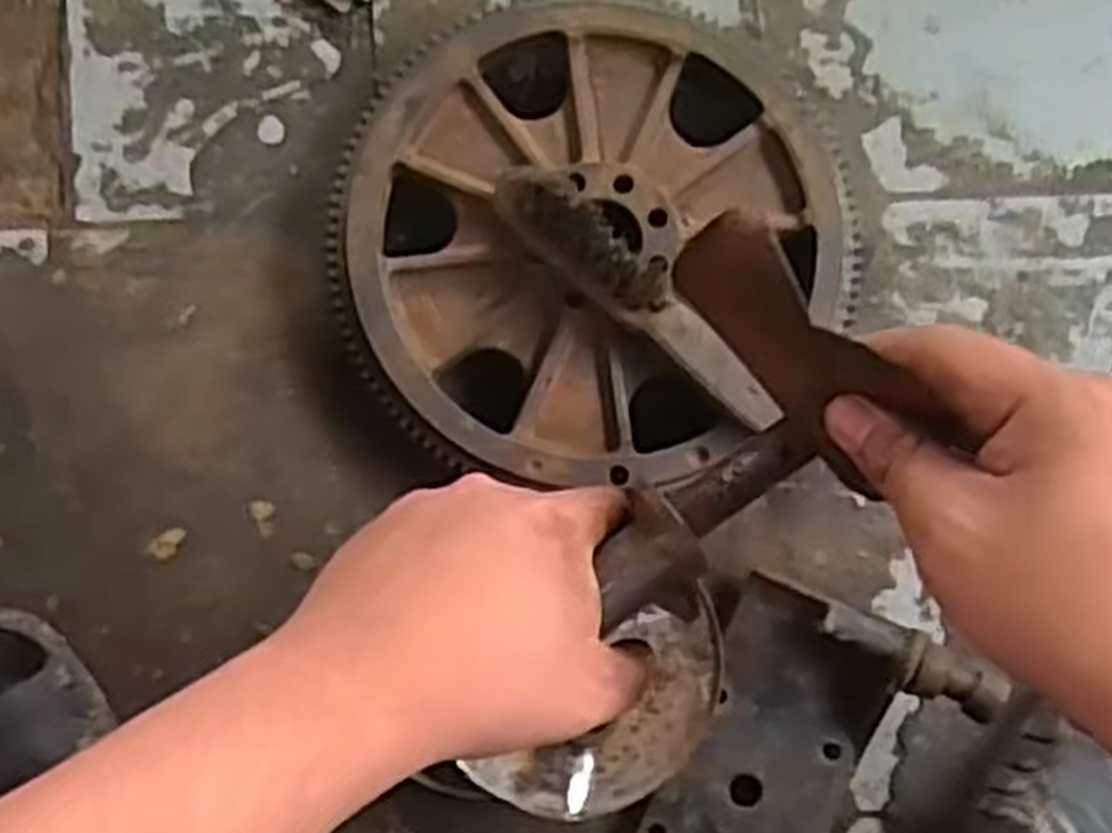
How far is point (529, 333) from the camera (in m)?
0.70
